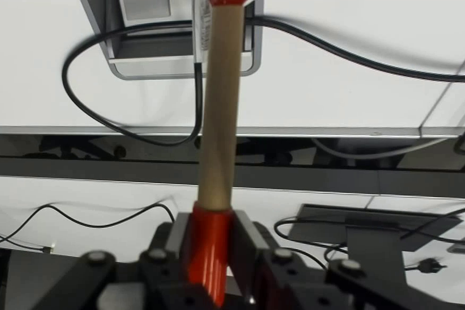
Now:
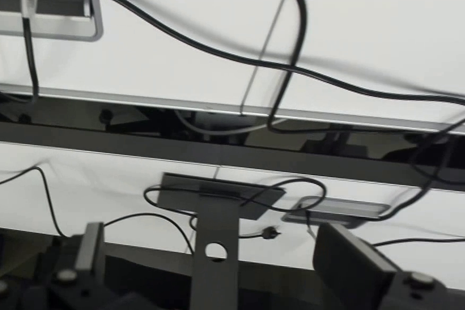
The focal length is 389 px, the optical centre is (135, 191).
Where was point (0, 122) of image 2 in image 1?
[129, 163]
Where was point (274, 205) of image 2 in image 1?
[441, 235]
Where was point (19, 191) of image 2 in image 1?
[138, 227]
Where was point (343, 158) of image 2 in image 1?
out of view
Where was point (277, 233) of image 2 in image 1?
[441, 266]
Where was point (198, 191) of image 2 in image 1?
[343, 222]
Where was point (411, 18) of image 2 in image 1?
out of view
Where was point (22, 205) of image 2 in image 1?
[137, 240]
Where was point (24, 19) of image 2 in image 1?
[196, 63]
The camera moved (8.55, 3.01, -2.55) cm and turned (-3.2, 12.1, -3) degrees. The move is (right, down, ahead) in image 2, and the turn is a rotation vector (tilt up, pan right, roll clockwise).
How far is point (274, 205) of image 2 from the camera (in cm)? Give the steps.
Same point in image 1: (441, 235)
Lens distortion: small
With the camera's turn undone = (441, 235) rotated by (3.2, -12.1, 3) degrees = (323, 221)
Parallax in x = 323 - 274 = 49 px
Pixels from centre = 323 - 135 = 188 px
Depth = (focal length × move right - pixels from centre × move ahead) / parallax = (389 × 8.55 - 188 × (-2.55)) / 49 = (3325.95 - (-479.4)) / 49 = 3805.35 / 49 = 77.7 cm
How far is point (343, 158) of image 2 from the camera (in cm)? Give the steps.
Same point in image 1: out of view, so can't triangulate
Depth ≈ 64.1 cm
